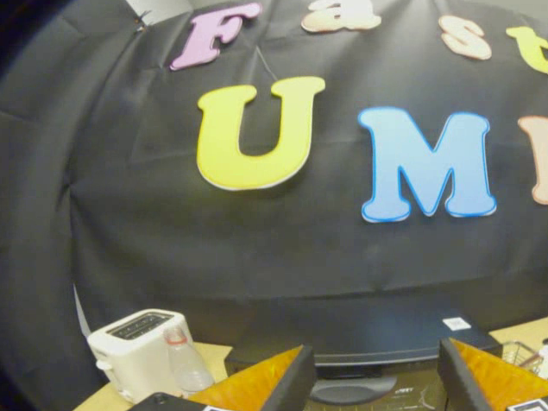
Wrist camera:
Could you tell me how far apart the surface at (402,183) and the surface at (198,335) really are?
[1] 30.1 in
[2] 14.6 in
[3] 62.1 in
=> 1
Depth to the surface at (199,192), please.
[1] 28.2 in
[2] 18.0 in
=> 1
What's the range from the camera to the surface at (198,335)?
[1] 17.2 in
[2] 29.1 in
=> 2
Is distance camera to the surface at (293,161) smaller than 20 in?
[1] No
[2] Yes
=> 1
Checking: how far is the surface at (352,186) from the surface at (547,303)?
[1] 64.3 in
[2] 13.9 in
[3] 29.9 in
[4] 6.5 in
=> 3
